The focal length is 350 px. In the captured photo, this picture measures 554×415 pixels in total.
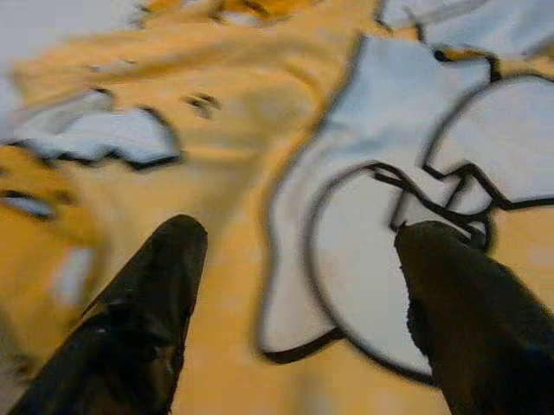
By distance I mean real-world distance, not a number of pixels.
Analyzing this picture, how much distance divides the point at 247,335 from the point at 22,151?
0.531 feet

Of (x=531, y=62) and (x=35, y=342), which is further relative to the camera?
(x=531, y=62)

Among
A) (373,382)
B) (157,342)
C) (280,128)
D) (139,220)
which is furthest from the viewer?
(280,128)

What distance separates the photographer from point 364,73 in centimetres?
23.9

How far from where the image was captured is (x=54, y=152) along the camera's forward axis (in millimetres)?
198

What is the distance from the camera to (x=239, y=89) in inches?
9.35

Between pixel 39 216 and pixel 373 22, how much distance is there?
31.2 centimetres

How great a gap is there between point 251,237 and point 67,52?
0.322m

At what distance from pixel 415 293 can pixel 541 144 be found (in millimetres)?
152

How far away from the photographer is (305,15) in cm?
35.3

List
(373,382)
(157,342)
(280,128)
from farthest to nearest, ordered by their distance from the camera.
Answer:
(280,128) > (373,382) > (157,342)

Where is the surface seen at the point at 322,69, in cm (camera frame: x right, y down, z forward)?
(3.2, -9.3, 24.5)

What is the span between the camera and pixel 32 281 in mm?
187

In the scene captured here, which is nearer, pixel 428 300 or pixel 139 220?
pixel 428 300

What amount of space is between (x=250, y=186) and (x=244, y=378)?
10.4 cm

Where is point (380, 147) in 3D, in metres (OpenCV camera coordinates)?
(0.063, -0.033, 0.213)

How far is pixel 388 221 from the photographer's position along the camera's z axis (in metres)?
0.184

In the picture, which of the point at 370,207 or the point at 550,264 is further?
the point at 370,207

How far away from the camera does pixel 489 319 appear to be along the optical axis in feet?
0.202

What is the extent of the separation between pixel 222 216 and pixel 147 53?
0.222 metres

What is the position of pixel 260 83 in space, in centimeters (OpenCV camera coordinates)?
(-1.1, -8.2, 24.1)

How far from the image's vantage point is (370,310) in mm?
161

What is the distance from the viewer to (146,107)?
234mm
